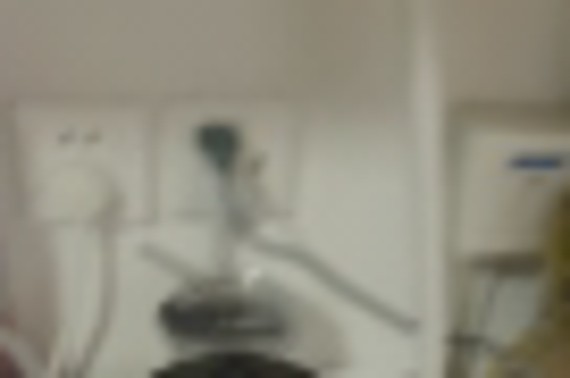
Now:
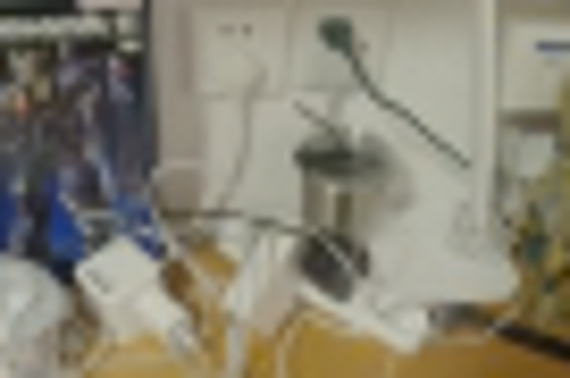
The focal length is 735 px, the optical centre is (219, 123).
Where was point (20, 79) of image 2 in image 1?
out of view
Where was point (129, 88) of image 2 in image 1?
out of view
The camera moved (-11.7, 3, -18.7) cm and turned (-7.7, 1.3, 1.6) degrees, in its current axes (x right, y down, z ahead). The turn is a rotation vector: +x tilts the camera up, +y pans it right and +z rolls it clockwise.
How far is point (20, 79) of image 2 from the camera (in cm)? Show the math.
In image 1: out of view, so can't triangulate
Depth ~ 58.6 cm
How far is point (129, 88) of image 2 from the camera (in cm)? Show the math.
In image 1: out of view, so can't triangulate
Depth ~ 59.7 cm
